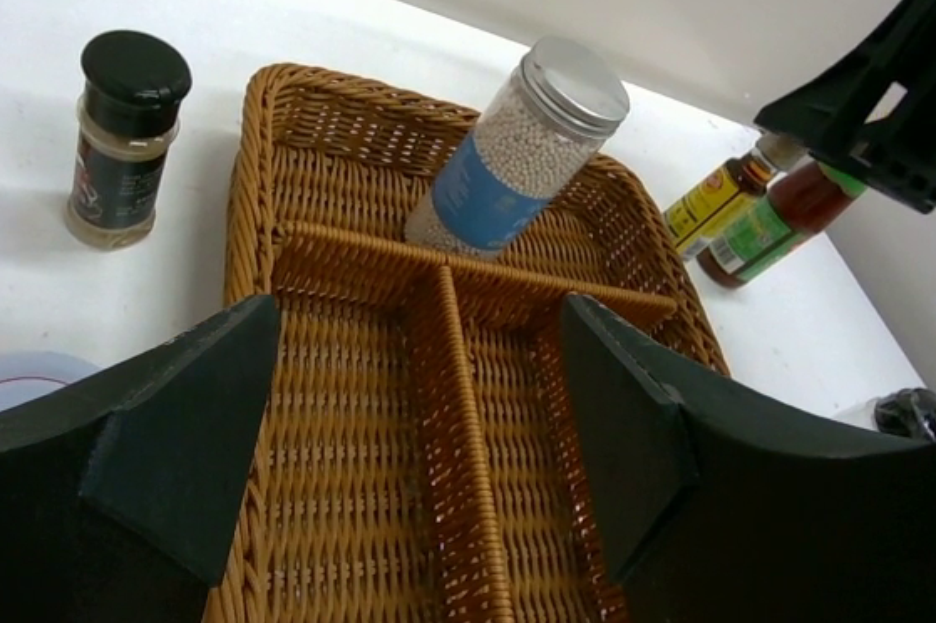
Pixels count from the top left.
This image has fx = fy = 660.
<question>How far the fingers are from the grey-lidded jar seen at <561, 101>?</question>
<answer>Distance from the claw tips to the grey-lidded jar seen at <561, 101> is estimated at 0.182 m.</answer>
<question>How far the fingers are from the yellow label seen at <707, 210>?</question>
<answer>Distance from the claw tips to the yellow label seen at <707, 210> is estimated at 0.397 m.</answer>
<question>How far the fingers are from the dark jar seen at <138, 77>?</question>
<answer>Distance from the claw tips to the dark jar seen at <138, 77> is estimated at 0.175 m.</answer>
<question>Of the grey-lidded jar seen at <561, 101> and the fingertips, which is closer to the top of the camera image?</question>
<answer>The grey-lidded jar seen at <561, 101> is closer to the top edge than the fingertips.</answer>
